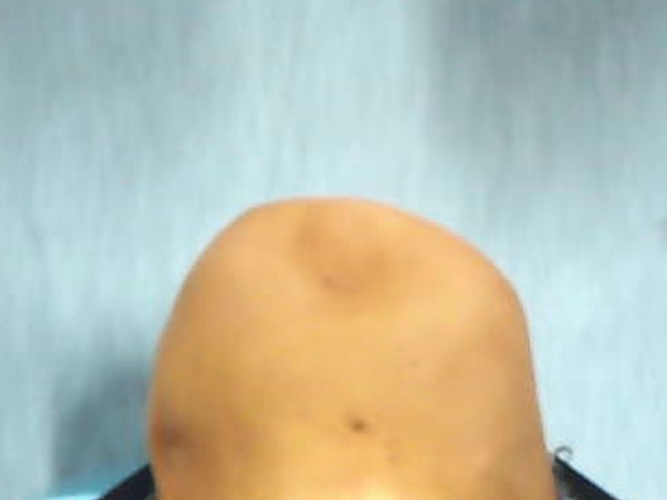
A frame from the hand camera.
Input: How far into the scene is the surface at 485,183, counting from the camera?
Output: 24.2cm.
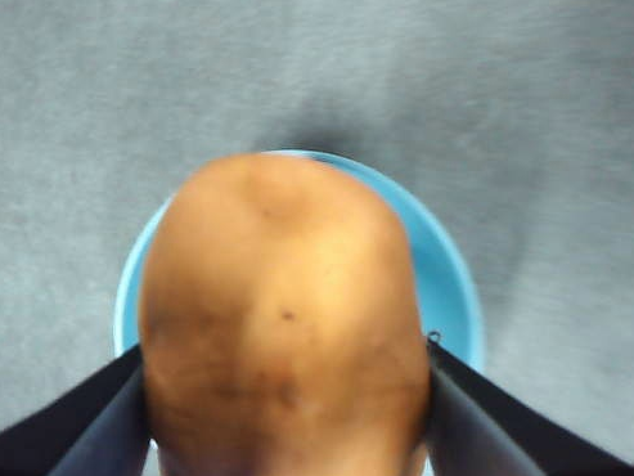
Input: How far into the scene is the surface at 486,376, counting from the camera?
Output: 24.1cm.
